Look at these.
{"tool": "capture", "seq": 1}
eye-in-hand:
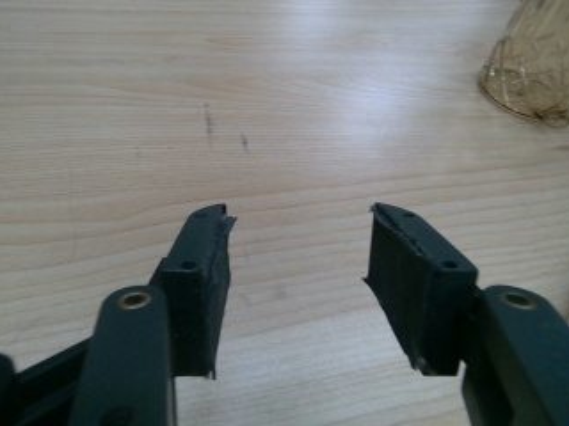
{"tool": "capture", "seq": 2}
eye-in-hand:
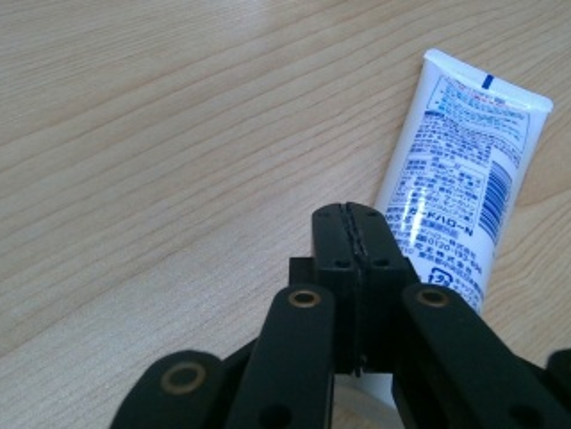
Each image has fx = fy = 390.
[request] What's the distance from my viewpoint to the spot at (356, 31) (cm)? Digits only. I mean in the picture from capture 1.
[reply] 35.0
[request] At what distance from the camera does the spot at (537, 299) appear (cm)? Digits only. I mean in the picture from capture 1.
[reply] 7.0
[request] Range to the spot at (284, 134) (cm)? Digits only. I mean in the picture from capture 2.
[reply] 16.3
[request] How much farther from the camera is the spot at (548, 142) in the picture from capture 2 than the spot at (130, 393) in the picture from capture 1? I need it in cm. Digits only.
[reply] 12.0
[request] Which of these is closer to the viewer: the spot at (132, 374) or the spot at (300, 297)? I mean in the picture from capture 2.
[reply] spot at (300, 297)
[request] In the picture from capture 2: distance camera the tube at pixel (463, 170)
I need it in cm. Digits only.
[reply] 13.3
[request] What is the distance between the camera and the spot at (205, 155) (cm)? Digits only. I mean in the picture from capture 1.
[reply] 22.7
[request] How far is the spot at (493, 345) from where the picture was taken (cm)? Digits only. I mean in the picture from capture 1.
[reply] 6.6
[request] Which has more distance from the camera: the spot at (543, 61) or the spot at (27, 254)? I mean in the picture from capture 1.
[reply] spot at (543, 61)
